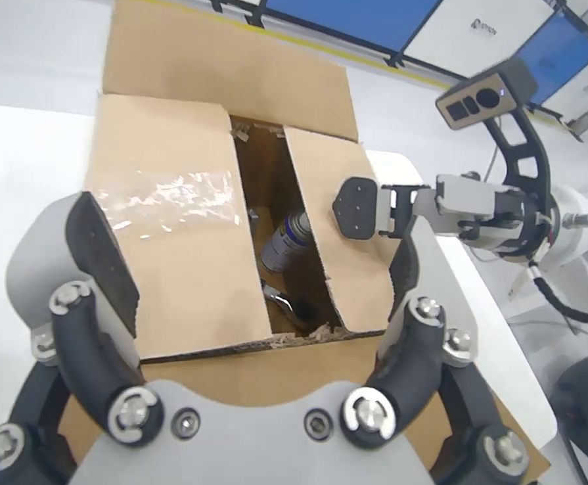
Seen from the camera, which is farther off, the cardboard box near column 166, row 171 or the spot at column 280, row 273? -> the spot at column 280, row 273
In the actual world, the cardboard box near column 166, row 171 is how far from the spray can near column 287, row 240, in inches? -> ~6.7 inches
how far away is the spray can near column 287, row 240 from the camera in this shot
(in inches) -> ~14.7 inches
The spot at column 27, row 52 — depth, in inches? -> ~44.7 inches
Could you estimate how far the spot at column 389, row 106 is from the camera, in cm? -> ~249.8 centimetres
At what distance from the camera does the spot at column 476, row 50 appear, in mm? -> ~3130 millimetres
